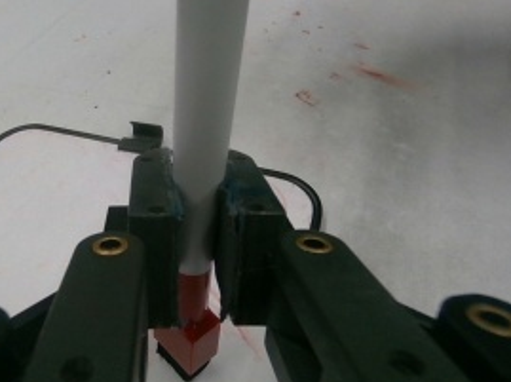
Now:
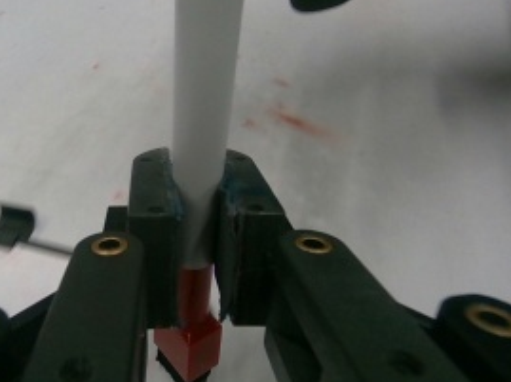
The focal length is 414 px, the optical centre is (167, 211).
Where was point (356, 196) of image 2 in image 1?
[434, 127]
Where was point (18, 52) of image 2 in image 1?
[127, 24]
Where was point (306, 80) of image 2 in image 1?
[385, 45]
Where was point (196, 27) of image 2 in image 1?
moved
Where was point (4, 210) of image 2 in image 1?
[137, 128]
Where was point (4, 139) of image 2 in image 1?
[127, 85]
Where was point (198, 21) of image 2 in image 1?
moved
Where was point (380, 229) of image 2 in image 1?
[457, 150]
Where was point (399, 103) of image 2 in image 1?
[472, 62]
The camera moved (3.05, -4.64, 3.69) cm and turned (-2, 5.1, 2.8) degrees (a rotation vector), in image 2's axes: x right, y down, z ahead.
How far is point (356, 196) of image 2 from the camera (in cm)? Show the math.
Match in image 1: (434, 127)
Lens distortion: small
Without the rotation = (434, 127) rotated by (2, -5.1, -2.8) degrees = (382, 105)
Parallax in y = 105 - 196 = -91 px
Pixels from centre = 105 - 211 = -106 px
Depth = (focal length * move down - pixels from centre * move ahead) / parallax = (414 * (-4.64) - (-106) * 3.69) / (-91) = (-1920.96 - (-391.14)) / (-91) = -1529.82 / (-91) = 16.8 cm
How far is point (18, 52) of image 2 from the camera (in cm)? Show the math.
Match in image 1: (127, 24)
Lens distortion: small
Without the rotation = (127, 24) rotated by (2, -5.1, -2.8) degrees = (79, 7)
Parallax in x = 79 - 18 = 61 px
Pixels from centre = 79 - 167 = -88 px
Depth = (focal length * move right - pixels from centre * move ahead) / parallax = (414 * 3.05 - (-88) * 3.69) / 61 = (1262.7 - (-324.72)) / 61 = 1587.42 / 61 = 26.0 cm
